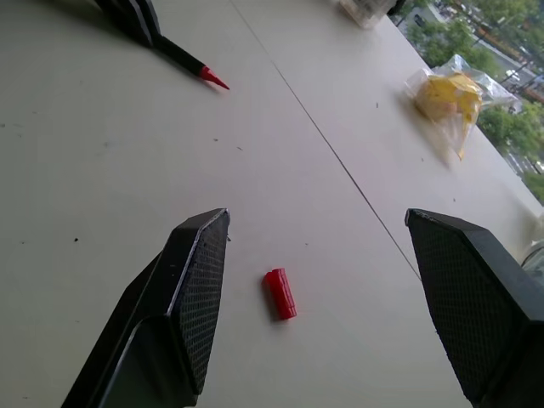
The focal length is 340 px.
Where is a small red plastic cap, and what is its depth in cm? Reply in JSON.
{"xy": [276, 278], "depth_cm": 21.1}
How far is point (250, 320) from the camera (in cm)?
20.0
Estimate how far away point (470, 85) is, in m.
0.454
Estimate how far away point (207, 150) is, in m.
0.251
